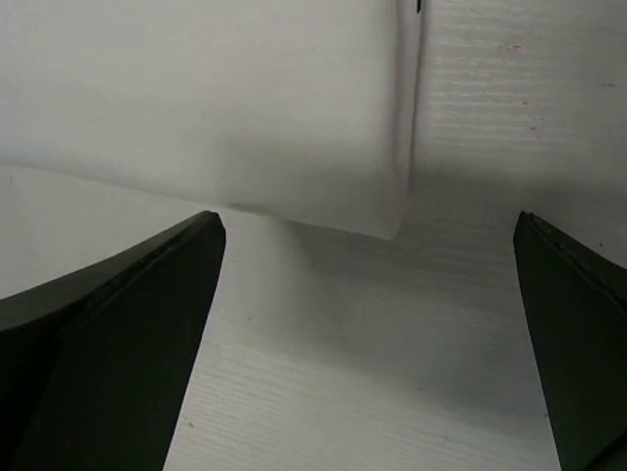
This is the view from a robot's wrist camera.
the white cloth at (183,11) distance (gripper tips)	8.3 centimetres
